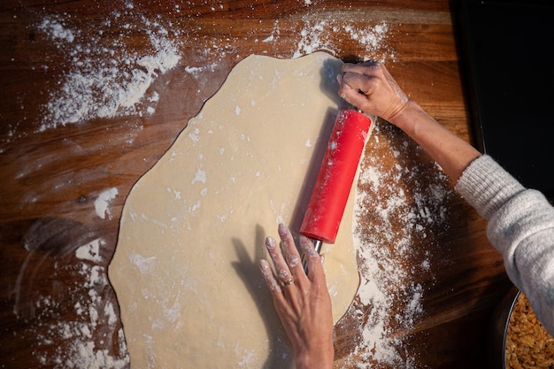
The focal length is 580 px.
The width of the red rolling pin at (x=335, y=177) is 0.054 m.
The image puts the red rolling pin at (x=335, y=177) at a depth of 0.923 m.
